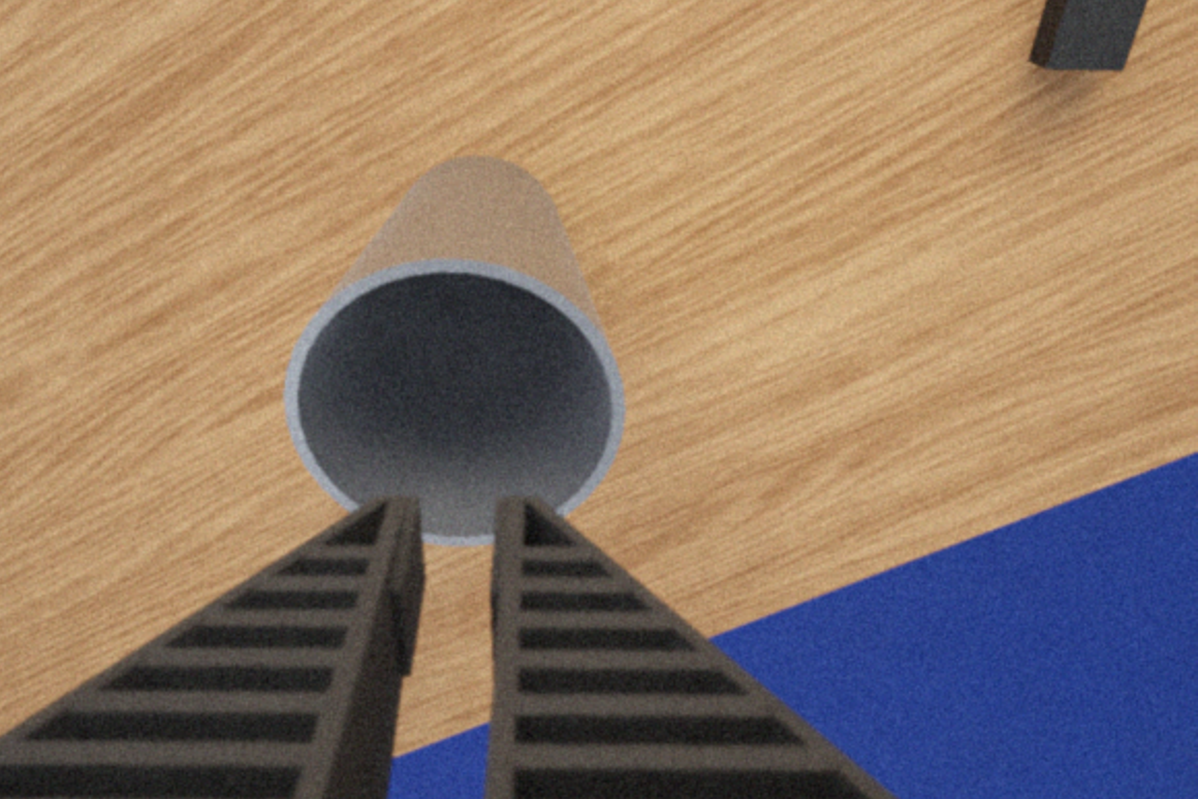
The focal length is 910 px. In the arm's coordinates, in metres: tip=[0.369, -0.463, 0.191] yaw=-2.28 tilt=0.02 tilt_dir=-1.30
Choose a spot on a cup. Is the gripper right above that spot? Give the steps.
Cup: pixel (459, 360)
Going straight down, the gripper lands at: (505, 107)
Gap right in the picture ≈ -0.015 m
Gap up in the picture ≈ -0.071 m
Picture right, in the arm's axes = (cos(yaw), sin(yaw)) = (cos(-2.28), sin(-2.28)) = (-0.651, -0.759)
Picture up, in the arm's axes = (-sin(yaw), cos(yaw)) = (0.759, -0.651)
Move = gap right × picture right + gap up × picture up = -0.015 × (-0.651, -0.759) + (-0.071) × (0.759, -0.651) = (-0.044, 0.058) m
New position = tip + move = (0.369, -0.463) + (-0.044, 0.058) = (0.325, -0.405) m
Length of the move = √((-0.044)² + 0.058²) = 0.073 m
Lined up (within 0.02 m)? 0.073 ≥ 0.02, so no
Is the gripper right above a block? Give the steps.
Block: pixel (1091, 19)
Going straight down, the gripper lands at: (505, 107)
Gap right in the picture ≈ 0.169 m
Gap up in the picture ≈ 0.027 m
Picture right, in the arm's axes = (cos(yaw), sin(yaw)) = (cos(-2.28), sin(-2.28)) = (-0.651, -0.759)
Picture up, in the arm's axes = (-sin(yaw), cos(yaw)) = (0.759, -0.651)
Move = gap right × picture right + gap up × picture up = 0.169 × (-0.651, -0.759) + 0.027 × (0.759, -0.651) = (-0.090, -0.146) m
New position = tip + move = (0.369, -0.463) + (-0.090, -0.146) = (0.279, -0.609) m
Length of the move = √((-0.090)² + (-0.146)²) = 0.172 m
Lined up (within 0.02 m)? 0.172 ≥ 0.02, so no
